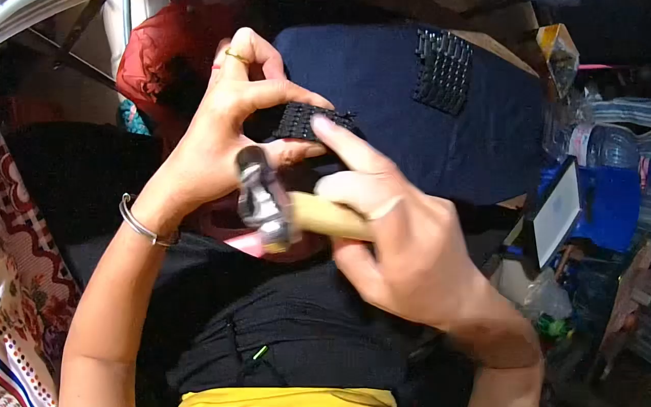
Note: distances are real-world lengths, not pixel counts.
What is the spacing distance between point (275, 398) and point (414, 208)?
239 mm

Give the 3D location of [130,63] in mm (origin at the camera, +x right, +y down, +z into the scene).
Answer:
(-340, -247, 440)

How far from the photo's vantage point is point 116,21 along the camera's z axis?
0.541 metres

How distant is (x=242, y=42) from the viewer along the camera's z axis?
7.27 inches

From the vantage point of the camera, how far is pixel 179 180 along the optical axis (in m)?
0.196

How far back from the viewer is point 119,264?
0.205 metres

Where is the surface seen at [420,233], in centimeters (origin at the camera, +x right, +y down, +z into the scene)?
(4.9, 1.5, 15.7)

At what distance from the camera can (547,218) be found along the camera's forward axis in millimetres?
744

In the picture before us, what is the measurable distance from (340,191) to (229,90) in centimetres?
9.7

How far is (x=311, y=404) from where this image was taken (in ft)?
0.875

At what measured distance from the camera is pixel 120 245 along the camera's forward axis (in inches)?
8.12

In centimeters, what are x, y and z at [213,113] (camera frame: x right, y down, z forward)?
(-6.9, -5.6, 18.2)

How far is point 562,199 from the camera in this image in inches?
30.41

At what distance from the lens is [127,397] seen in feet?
0.715
